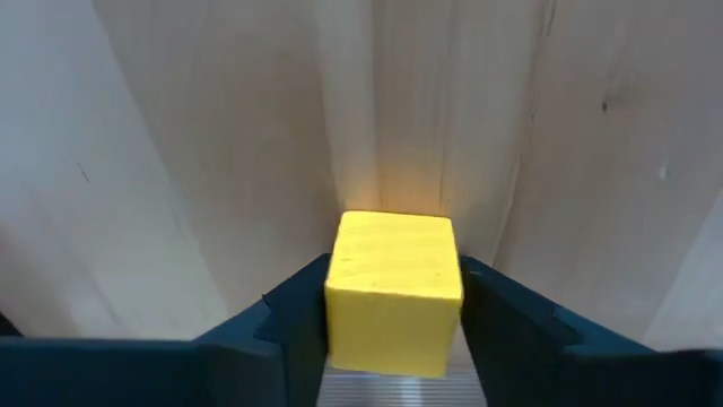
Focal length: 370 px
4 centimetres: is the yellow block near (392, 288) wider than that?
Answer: No
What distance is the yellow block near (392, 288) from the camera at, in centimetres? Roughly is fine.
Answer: Roughly 7 centimetres from the viewpoint.
